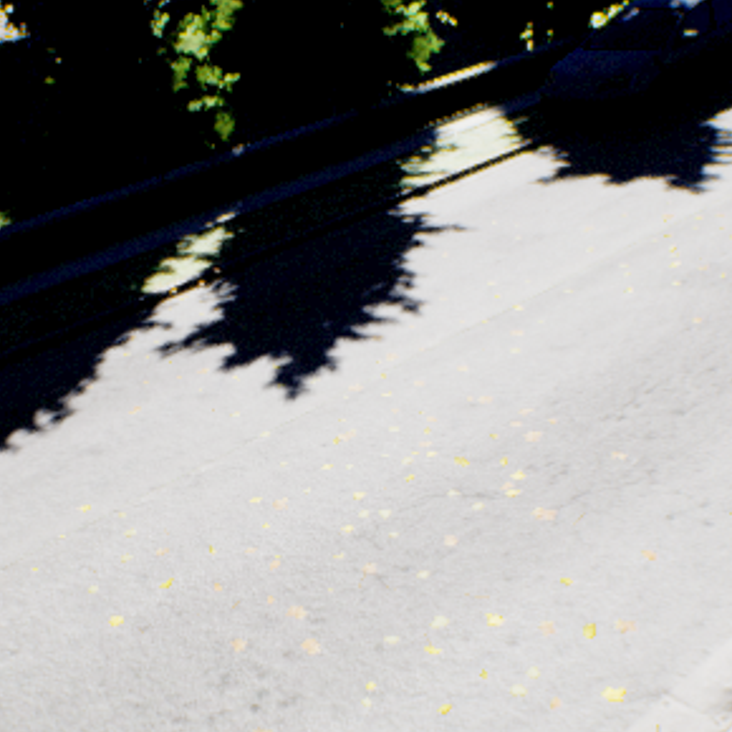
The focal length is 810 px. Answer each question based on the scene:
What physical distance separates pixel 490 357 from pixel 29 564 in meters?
4.54

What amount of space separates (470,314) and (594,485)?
11.1ft

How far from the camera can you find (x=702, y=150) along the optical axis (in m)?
13.0

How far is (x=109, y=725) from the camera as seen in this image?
4.31 m

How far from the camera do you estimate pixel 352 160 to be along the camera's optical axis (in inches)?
640

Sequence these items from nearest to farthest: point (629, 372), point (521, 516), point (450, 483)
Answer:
point (521, 516) < point (450, 483) < point (629, 372)

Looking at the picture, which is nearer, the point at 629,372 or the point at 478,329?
the point at 629,372

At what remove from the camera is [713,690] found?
4.13 m

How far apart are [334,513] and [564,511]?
1607mm

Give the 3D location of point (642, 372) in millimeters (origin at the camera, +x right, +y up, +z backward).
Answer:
(2287, -109, -7185)

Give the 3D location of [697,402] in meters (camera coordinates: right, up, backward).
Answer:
(2.53, -0.34, -6.63)

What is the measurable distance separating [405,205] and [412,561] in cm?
868

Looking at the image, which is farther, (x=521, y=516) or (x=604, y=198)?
(x=604, y=198)

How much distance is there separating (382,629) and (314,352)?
4.26 m

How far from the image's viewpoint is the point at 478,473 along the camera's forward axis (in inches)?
242

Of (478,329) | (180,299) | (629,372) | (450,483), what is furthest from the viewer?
(180,299)

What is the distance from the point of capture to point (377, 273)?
34.4 ft

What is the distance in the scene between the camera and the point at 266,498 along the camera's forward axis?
6.22 m

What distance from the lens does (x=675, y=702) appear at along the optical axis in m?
4.08

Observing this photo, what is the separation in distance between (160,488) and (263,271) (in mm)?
5357

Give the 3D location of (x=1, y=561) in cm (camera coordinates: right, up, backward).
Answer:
(-287, -154, -591)

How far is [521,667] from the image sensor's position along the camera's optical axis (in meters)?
4.39

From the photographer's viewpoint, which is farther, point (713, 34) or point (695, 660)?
point (713, 34)
